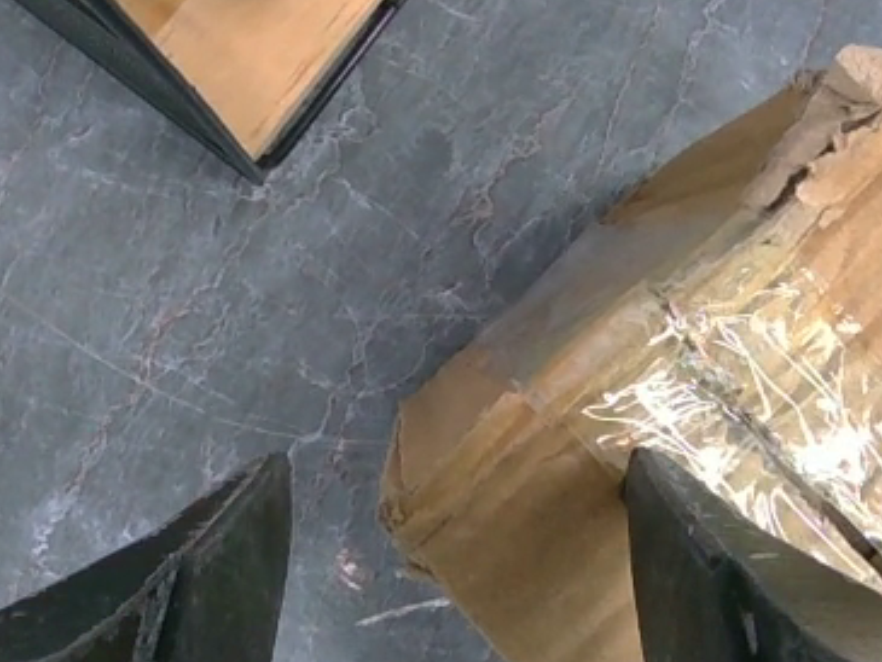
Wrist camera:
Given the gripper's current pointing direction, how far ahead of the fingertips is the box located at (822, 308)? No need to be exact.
The box located at (822, 308): 2 cm.
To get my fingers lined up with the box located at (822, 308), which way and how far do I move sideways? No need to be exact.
6 cm right to line up with the box located at (822, 308).
